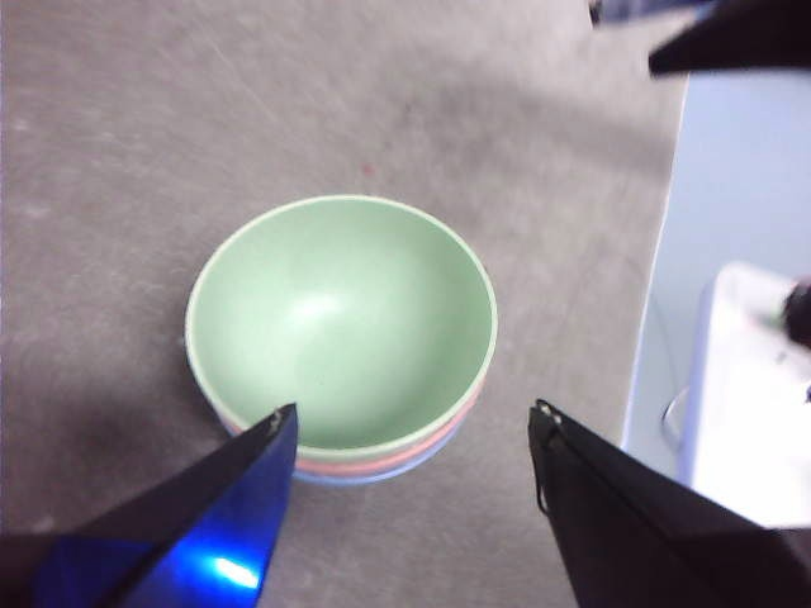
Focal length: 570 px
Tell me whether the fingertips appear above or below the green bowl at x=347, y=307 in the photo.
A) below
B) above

A)

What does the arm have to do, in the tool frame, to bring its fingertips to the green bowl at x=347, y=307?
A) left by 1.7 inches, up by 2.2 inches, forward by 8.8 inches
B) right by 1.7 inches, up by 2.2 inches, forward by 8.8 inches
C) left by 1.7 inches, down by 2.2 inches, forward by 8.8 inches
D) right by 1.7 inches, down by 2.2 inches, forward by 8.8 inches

C)

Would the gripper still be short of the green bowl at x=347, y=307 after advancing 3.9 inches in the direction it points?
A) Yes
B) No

A)

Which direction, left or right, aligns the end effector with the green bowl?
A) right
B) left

B)

